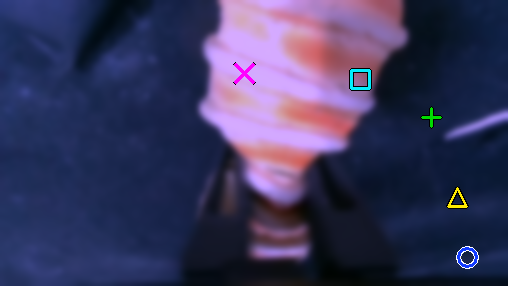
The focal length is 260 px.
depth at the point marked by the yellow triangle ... 5 inches
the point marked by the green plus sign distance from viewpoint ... 4 inches
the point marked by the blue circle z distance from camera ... 6 inches
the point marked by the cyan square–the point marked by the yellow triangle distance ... 4 inches
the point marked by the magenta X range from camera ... 3 inches
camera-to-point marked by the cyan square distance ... 3 inches
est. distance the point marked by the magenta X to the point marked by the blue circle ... 7 inches
